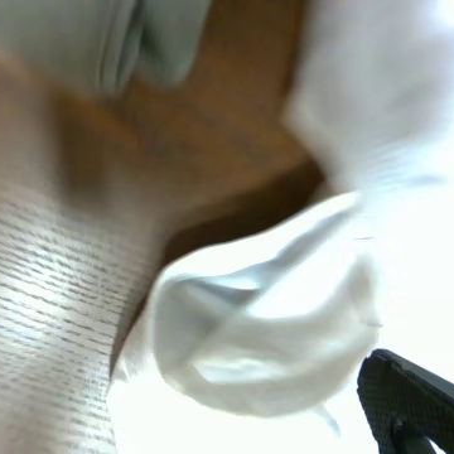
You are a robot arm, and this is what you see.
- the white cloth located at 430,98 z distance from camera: 172 mm.
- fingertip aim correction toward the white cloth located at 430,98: Right by 112 mm, up by 45 mm.
